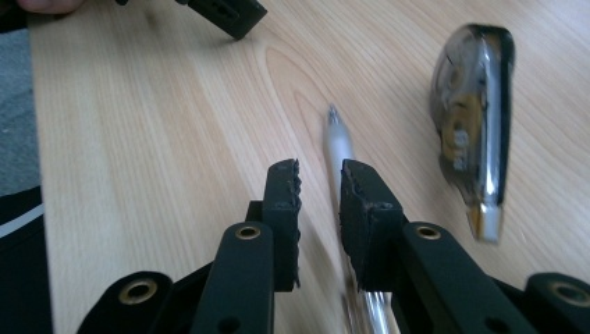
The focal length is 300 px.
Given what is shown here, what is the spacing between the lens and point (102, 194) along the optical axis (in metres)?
0.131

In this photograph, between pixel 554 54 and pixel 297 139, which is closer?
pixel 297 139

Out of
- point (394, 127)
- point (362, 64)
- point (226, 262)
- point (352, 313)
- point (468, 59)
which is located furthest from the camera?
point (362, 64)

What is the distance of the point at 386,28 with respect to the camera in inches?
7.93

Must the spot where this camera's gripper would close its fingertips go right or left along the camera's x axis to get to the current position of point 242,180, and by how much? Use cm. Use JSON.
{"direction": "left", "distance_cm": 3.2}

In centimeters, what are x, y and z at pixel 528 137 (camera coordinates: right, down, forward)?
(12.8, -1.7, 16.4)

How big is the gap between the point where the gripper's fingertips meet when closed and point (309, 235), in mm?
26

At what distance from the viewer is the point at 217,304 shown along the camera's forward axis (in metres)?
0.051

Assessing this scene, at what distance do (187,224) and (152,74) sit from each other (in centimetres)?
9.2

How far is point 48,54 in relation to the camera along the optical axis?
170mm

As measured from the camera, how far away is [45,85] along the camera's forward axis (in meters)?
0.159

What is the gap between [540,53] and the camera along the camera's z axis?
201mm

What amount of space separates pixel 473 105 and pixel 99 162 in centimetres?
16.7

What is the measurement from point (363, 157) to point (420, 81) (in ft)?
0.225

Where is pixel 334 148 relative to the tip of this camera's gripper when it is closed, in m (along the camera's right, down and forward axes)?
(0.011, -0.018, 0.035)

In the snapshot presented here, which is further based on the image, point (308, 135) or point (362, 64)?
point (362, 64)

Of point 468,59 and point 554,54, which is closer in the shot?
point 468,59

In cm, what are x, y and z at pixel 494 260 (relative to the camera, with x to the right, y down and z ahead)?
(8.6, 4.0, 12.8)

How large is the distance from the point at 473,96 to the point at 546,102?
0.093 m

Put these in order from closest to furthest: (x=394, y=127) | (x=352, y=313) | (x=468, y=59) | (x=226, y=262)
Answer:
(x=226, y=262), (x=352, y=313), (x=468, y=59), (x=394, y=127)

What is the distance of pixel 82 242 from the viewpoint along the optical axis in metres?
0.120

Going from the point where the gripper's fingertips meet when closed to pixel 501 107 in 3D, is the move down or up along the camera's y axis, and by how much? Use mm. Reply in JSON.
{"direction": "up", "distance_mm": 32}

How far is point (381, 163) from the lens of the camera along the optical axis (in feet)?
0.487

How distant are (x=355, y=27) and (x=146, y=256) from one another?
7.16 inches

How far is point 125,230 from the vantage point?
0.124 m

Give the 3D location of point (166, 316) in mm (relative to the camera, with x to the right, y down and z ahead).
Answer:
(-23, 27, 55)
